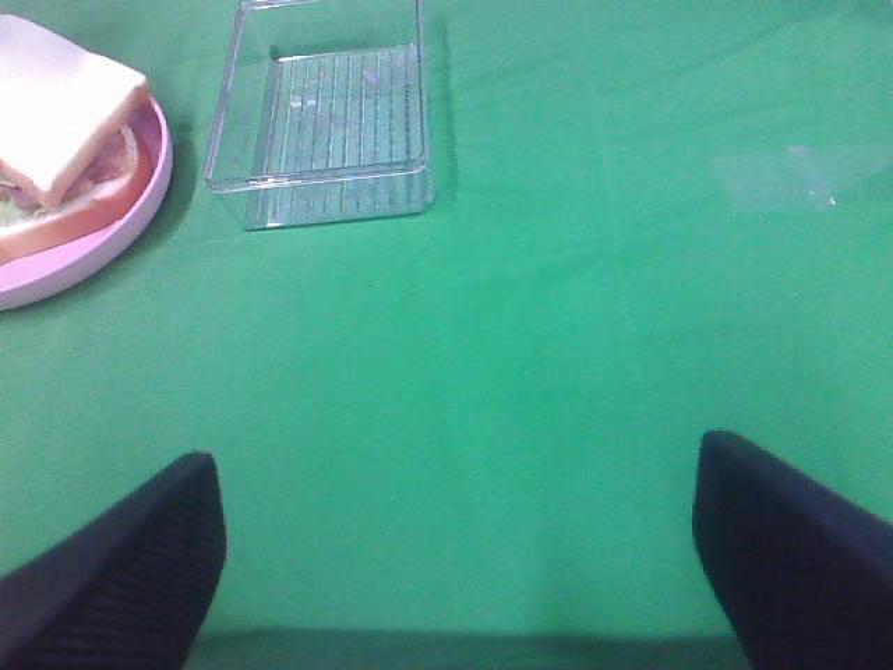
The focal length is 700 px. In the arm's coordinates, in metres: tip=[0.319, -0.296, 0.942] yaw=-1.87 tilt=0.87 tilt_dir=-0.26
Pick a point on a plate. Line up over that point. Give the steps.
Plate: at (84, 244)
Going straight down, the gripper lands at: (455, 615)
Gap right in the image ≈ -0.233 m
Gap up in the image ≈ 0.221 m
Image right, in the arm's axes = (cos(yaw), sin(yaw)) = (cos(-1.87), sin(-1.87)) = (-0.295, -0.956)
Image up, in the arm's axes = (-sin(yaw), cos(yaw)) = (0.956, -0.295)
Move = gap right × image right + gap up × image up = -0.233 × (-0.295, -0.956) + 0.221 × (0.956, -0.295) = (0.280, 0.158) m
New position = tip + move = (0.319, -0.296) + (0.280, 0.158) = (0.599, -0.138) m
Distance to move = √(0.280² + 0.158²) = 0.322 m
Lined up to begin with (within 0.02 m)? 0.322 ≥ 0.02, so no
